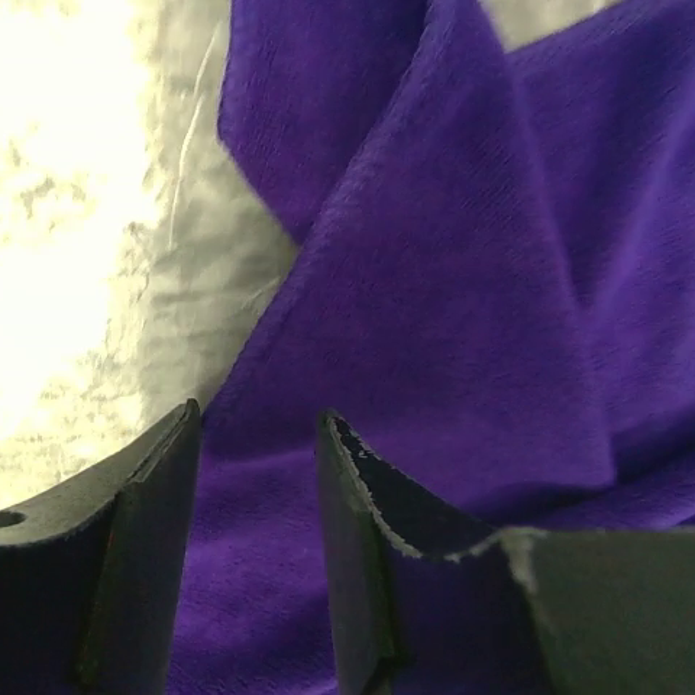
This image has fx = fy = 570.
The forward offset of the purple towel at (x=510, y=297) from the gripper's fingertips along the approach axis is 0.023 metres.
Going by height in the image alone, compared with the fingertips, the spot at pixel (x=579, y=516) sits lower.
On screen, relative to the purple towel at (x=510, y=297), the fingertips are lower.
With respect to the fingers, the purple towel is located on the right.
